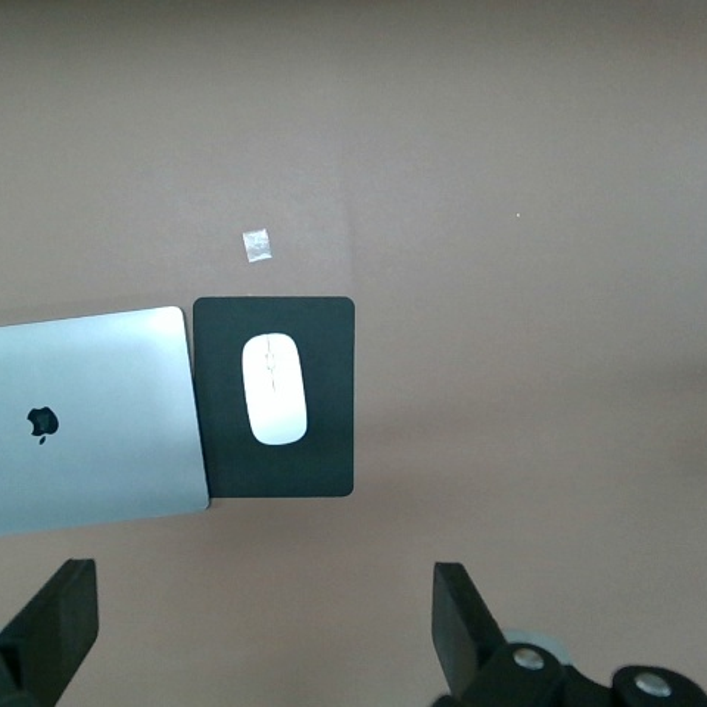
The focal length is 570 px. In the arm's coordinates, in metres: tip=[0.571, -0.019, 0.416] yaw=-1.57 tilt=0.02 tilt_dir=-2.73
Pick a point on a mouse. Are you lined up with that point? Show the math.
Mouse: at (276, 389)
Where the gripper would land: (288, 379)
Offset right in the picture ≈ -0.012 m
Offset up in the picture ≈ -0.010 m
Picture right, in the arm's axes = (cos(yaw), sin(yaw)) = (cos(-1.57), sin(-1.57)) = (0.001, -1.000)
Picture up, in the arm's axes = (-sin(yaw), cos(yaw)) = (1.000, 0.001)
Move = offset right × picture right + offset up × picture up = -0.012 × (0.001, -1.000) + (-0.010) × (1.000, 0.001) = (-0.010, 0.012) m
Goal = tip + move = (0.571, -0.019) + (-0.010, 0.012) = (0.561, -0.007) m
Distance to move = √((-0.010)² + 0.012²) = 0.016 m
Lined up (within 0.02 m)? 0.016 < 0.02, so yes
